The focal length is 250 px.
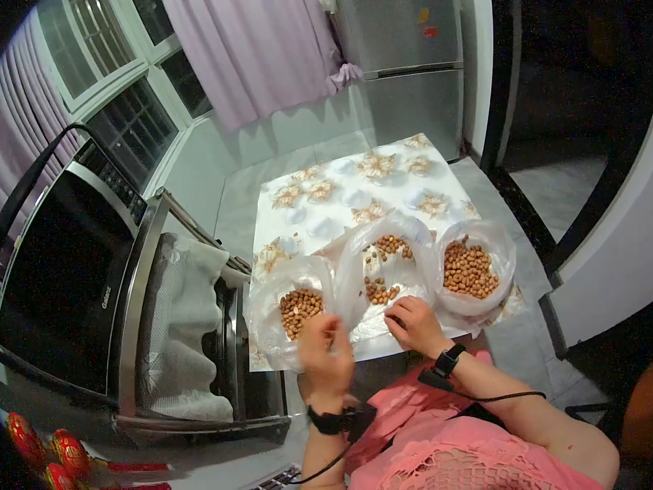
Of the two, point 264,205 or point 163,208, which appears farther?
point 264,205

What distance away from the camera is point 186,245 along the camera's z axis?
0.633m

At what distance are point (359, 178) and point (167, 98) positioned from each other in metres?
1.668

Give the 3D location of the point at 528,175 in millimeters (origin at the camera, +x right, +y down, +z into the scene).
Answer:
(1144, -393, 1029)

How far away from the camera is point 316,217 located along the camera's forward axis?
68.4cm

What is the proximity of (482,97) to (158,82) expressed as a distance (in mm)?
2047

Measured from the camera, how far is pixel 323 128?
1.690 m

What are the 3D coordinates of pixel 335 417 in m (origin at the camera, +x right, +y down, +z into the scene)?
(0.010, 0.257, 0.306)

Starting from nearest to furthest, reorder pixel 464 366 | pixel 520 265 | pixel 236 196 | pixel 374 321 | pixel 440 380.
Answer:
pixel 464 366 → pixel 440 380 → pixel 374 321 → pixel 520 265 → pixel 236 196

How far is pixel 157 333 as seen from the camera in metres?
0.429

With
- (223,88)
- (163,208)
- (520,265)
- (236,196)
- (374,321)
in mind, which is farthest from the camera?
(236,196)

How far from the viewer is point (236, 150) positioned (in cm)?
175.3

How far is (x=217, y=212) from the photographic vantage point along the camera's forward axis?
6.050 feet

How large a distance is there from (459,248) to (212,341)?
2.421 ft

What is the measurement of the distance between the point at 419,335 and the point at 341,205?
0.406 m

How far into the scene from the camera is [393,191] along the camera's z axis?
65.7 cm

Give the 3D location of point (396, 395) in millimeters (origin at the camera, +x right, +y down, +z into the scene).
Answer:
(176, 391, 546)

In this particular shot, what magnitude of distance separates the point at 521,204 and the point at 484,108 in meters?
0.560

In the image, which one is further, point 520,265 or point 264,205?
point 520,265

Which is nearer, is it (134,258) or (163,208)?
(134,258)

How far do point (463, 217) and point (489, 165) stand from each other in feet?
3.204

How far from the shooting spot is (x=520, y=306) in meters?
0.394

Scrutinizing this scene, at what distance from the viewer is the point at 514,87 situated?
0.791 metres
